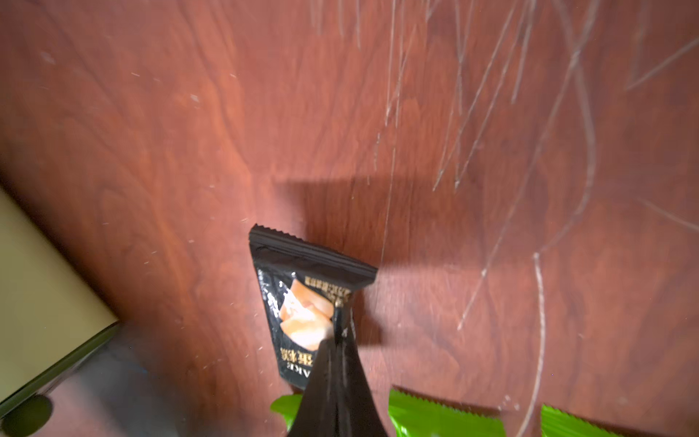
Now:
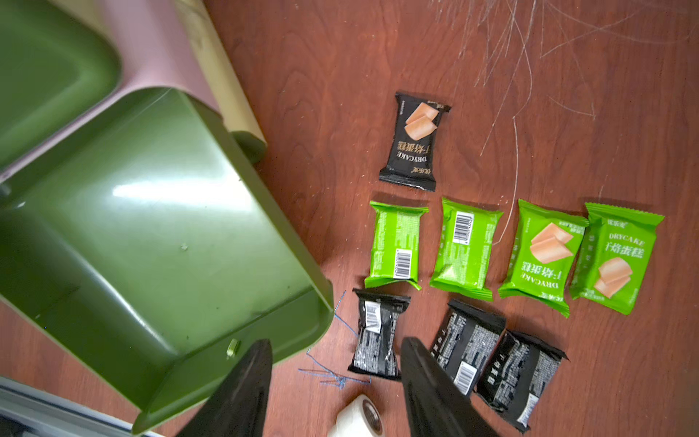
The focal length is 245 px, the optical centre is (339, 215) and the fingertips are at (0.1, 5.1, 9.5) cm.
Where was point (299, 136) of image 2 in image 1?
[154, 290]
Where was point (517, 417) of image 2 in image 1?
out of view
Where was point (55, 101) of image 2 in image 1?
out of view
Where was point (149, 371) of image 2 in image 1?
out of view
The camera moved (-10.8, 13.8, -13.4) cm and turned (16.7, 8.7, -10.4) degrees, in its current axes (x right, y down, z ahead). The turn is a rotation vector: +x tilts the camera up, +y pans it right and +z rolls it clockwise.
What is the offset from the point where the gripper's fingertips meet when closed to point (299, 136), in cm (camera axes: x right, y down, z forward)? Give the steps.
Same point in image 1: (154, 290)
Lens distortion: small
With the camera's turn undone = (154, 290) rotated by (-16.7, -8.7, 10.4) degrees = (32, 346)
Shift in x = 32 - 299 = -267 px
Pixels from centre = 32 - 339 = -307 px
Depth = (focal length * move right - pixels from centre * move ahead) / shift = (245 * (-10.8) - (-307) * (-13.4)) / (-267) = (-2646 - 4113.8) / (-267) = -6759.8 / (-267) = 25.3 cm
Right of the camera ≈ -4.1 cm
Down from the camera ≈ -7.6 cm
From the fingertips = (right, down, depth) - fingertips = (-4.1, -7.6, 25.3) - (0.1, 5.1, 9.5) = (-4.2, -12.7, 15.8) cm
Would the fingertips close on that exact spot? no
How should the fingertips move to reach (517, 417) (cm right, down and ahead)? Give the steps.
Same point in image 1: out of view, so can't triangulate
Depth ≈ 20.3 cm
Right of the camera ≈ 14.8 cm
Down from the camera ≈ 15.6 cm
From the fingertips = (right, down, depth) - fingertips = (14.8, 15.6, 20.3) - (0.1, 5.1, 9.5) = (14.7, 10.5, 10.8) cm
Would the fingertips close on that exact spot? no
